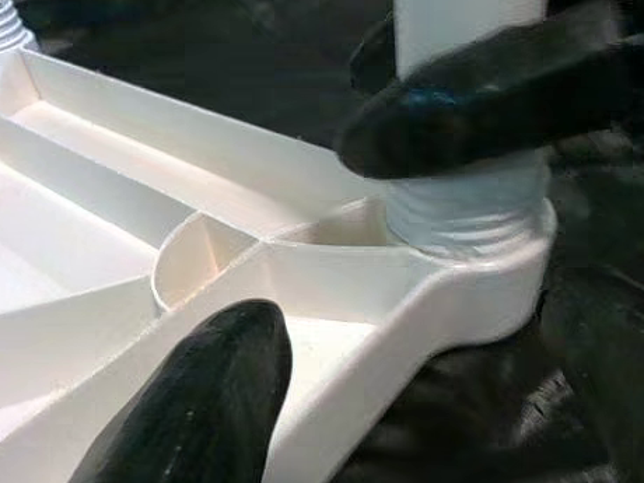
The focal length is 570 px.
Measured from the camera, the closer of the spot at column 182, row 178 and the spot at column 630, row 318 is the spot at column 630, row 318.
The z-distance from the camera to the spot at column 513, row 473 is 4.8 inches.
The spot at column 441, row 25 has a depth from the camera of 4.6 inches.
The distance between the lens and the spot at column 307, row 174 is 7.7 inches.
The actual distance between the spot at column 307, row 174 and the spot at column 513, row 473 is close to 4.5 inches.
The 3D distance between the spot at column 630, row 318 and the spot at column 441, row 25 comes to 2.8 inches.
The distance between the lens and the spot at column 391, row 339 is 4.9 inches.
